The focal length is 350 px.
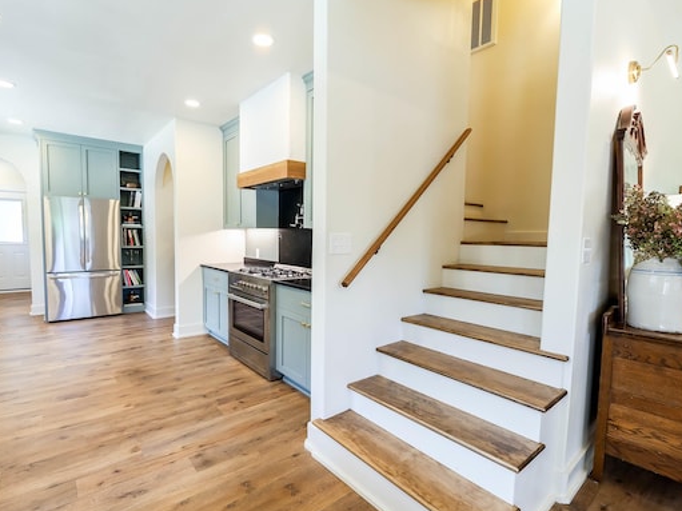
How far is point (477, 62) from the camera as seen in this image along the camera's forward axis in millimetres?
3884

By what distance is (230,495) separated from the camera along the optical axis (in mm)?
1727

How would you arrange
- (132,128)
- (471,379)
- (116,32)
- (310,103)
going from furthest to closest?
(132,128) > (310,103) > (116,32) > (471,379)

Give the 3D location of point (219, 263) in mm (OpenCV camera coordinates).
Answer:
(-1595, 106, 4442)

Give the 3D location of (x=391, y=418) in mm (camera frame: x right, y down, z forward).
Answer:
(270, 900, 1968)

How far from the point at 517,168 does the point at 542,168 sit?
0.23 meters

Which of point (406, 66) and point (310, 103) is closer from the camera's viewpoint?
point (406, 66)

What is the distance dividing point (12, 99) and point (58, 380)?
2.95m

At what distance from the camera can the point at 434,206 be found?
2622 millimetres

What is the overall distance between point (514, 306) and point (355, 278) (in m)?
0.95

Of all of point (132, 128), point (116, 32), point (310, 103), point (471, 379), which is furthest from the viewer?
point (132, 128)

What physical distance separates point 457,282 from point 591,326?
2.83ft

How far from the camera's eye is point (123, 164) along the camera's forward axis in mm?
5381

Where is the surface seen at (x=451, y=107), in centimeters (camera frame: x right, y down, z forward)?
(81, -110, 268)

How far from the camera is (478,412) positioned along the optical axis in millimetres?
1851

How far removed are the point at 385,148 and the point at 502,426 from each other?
65.0 inches

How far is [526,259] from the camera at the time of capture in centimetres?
270

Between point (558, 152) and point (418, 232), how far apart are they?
37.5 inches

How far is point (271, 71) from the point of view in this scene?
9.68 feet

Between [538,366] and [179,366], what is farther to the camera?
[179,366]

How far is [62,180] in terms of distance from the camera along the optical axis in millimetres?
4664

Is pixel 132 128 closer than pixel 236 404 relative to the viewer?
No

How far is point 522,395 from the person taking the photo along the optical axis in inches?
67.9
